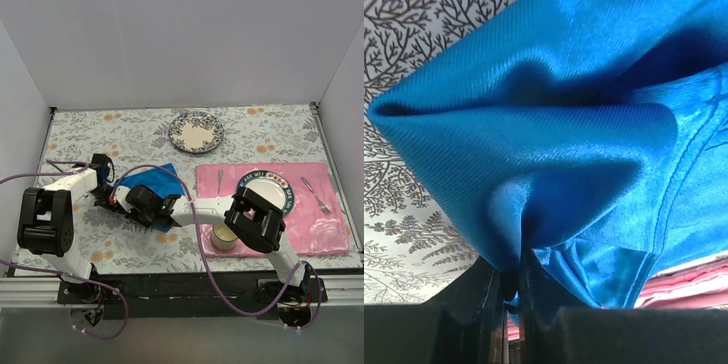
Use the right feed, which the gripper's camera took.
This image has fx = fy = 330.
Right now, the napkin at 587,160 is 2.8 in from the gripper tips.
